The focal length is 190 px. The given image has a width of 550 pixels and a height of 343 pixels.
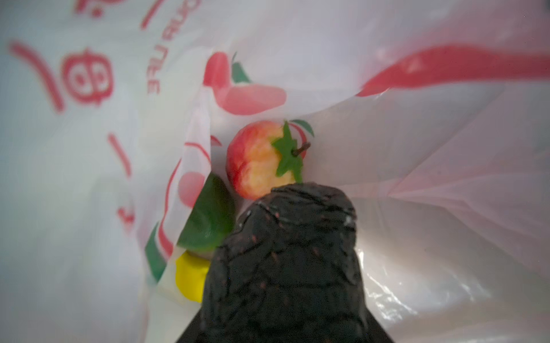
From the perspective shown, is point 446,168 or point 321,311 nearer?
point 321,311

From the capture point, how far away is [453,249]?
0.134m

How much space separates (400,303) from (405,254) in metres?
0.034

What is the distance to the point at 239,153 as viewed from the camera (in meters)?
0.140

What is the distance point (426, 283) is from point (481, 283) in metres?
0.031

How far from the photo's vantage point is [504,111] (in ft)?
0.418

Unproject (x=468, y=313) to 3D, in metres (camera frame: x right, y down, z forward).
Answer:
(0.130, 0.087, 0.130)

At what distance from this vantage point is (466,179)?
0.133m

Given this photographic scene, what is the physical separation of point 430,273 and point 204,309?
155 millimetres

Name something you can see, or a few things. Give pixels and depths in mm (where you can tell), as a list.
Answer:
- green fruit (208, 219)
- dark brown scaly fruit (286, 252)
- yellow fruit (190, 276)
- red-yellow apple (258, 157): 137 mm
- bag (416, 208)

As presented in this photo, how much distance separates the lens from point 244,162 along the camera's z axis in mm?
138

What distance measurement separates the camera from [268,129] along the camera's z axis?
14.0 centimetres

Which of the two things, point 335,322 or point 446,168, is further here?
point 446,168

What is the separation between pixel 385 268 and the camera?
14.8cm

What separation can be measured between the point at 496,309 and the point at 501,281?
18 millimetres

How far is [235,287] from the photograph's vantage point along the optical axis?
61 millimetres

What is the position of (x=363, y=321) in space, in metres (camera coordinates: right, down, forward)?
(0.027, 0.043, 0.061)
